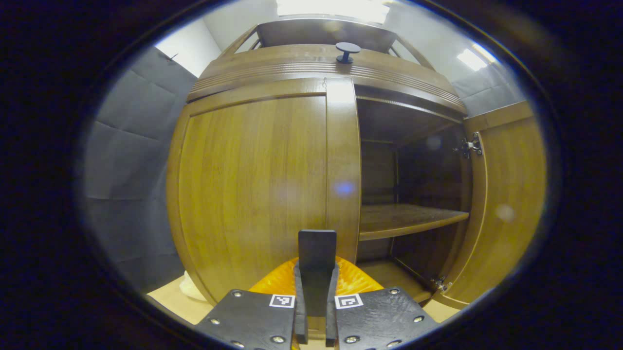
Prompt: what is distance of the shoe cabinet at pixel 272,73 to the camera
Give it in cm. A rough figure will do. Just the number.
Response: 7

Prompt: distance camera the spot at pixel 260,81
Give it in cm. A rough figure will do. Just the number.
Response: 7

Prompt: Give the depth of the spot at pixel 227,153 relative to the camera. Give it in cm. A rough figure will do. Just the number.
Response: 8

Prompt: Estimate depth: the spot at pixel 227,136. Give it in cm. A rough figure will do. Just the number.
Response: 8

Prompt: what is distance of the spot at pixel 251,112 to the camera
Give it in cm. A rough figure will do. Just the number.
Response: 7

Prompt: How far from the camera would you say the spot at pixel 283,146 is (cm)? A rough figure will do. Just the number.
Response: 7

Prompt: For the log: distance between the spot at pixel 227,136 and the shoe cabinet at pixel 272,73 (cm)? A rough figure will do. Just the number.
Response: 5

